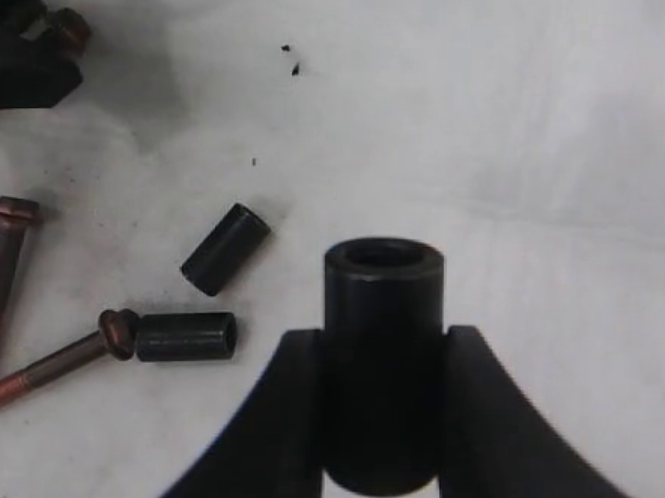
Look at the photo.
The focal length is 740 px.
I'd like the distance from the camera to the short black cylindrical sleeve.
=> about 4 inches
